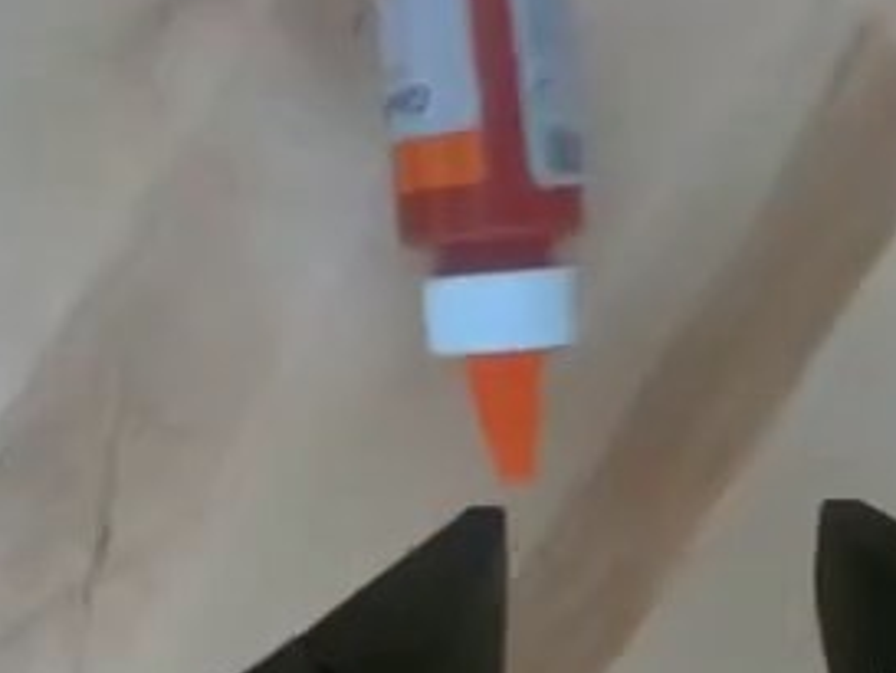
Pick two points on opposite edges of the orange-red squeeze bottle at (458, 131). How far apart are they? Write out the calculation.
Actual size ≈ 3.3 cm
Edge pixels: (391, 138), (578, 121)
Size in the image = sqrt((578 - 391)^2 + (138 - 121)^2) = 188 px
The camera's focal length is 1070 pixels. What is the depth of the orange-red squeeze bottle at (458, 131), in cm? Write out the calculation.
Distance = focal length * actual size / size in the image = 1070 * 3.3 / 188 = 18.8 cm
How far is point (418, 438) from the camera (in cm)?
21.9
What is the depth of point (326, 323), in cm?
21.5
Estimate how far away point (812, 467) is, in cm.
22.9
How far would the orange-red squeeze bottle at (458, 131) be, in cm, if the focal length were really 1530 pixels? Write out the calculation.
Distance = focal length * actual size / size in the image = 1530 * 3.3 / 188 = 26.9 cm
